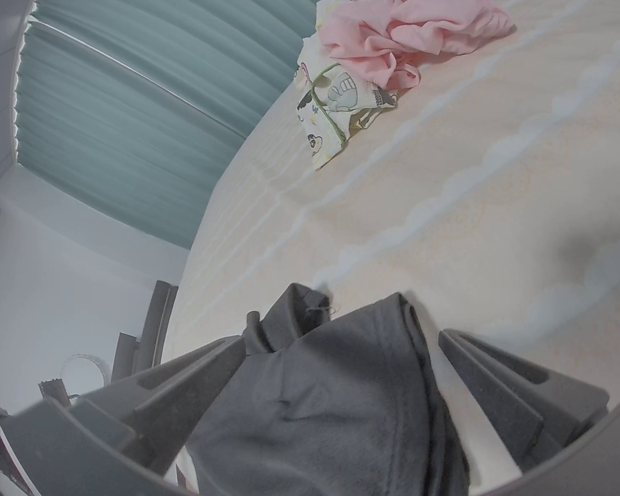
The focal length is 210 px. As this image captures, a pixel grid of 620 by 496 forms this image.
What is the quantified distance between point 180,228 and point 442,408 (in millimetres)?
2649

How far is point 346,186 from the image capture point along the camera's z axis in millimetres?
179

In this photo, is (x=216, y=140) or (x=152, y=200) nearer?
(x=216, y=140)

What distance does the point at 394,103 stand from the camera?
16.2 centimetres

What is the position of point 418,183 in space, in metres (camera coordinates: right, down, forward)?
(0.068, -0.040, 0.119)

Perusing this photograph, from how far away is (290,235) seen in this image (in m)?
0.225

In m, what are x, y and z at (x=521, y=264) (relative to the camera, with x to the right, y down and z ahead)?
(0.086, 0.009, 0.062)

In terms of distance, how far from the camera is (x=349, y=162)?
18.9 centimetres

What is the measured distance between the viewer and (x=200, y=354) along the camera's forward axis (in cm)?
7.5

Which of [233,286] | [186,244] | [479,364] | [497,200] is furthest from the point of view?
[186,244]

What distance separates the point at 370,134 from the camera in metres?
0.179

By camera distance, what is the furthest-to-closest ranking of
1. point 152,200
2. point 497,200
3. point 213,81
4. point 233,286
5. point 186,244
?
point 186,244 → point 152,200 → point 213,81 → point 233,286 → point 497,200

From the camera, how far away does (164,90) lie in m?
1.107

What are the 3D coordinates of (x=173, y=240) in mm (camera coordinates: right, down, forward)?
(-1642, -75, 2341)

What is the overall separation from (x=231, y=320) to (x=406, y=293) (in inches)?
9.58

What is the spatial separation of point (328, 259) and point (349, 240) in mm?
23

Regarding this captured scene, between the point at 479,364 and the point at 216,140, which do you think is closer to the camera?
the point at 479,364

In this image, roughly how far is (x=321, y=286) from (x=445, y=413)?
0.365 ft

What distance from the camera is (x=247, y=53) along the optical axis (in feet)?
3.297

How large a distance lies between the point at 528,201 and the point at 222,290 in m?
0.389

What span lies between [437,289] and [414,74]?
199mm

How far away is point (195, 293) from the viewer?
54.4cm
